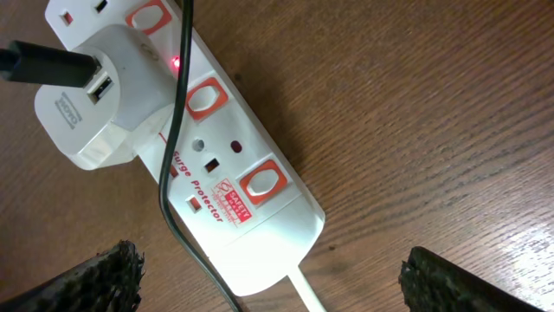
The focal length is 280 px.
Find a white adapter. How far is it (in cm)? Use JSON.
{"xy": [102, 120], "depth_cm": 12.9}
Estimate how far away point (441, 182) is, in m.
0.154
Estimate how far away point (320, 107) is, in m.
0.166
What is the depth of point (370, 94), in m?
0.158
